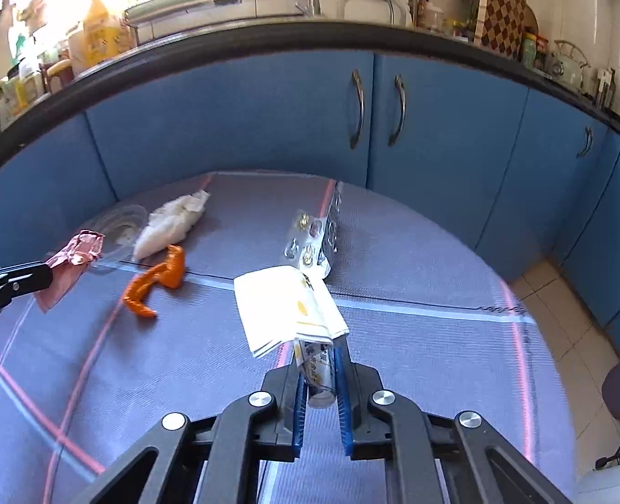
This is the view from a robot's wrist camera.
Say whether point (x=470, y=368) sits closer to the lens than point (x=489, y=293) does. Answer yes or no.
yes

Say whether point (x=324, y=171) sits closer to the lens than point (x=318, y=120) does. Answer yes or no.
no

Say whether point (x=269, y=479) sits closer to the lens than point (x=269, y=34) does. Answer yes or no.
yes

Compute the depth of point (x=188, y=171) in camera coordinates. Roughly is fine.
0.34 meters

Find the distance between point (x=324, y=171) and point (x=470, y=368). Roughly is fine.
0.33 meters

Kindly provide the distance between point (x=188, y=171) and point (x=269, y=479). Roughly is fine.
0.35 meters

